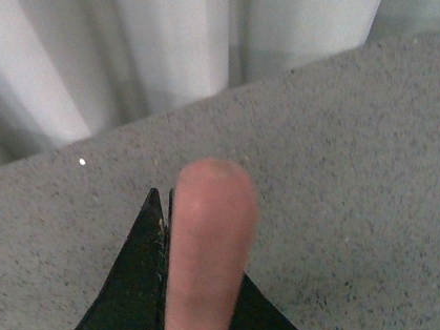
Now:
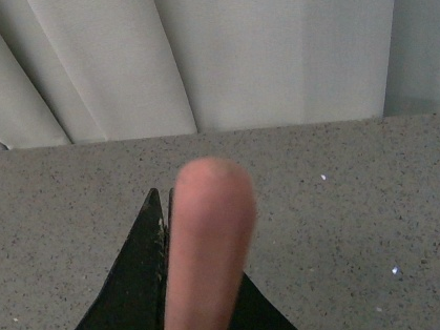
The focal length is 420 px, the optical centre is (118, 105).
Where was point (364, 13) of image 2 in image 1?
out of view
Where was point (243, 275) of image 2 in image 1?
on the gripper
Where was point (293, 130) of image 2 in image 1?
out of view
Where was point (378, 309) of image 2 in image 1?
out of view
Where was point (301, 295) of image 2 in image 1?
out of view
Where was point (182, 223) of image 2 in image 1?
on the gripper
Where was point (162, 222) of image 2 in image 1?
on the gripper
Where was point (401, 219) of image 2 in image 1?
out of view
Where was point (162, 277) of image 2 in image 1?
on the gripper
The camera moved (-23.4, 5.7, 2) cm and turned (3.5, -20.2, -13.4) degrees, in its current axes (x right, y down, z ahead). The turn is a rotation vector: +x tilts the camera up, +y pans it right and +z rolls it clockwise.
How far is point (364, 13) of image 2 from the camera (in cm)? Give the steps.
Match in image 1: out of view, so can't triangulate
Estimated depth: about 29.5 cm
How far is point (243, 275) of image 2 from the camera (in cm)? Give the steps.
Match in image 1: it moves with the camera, so can't triangulate
Estimated depth: about 6.9 cm
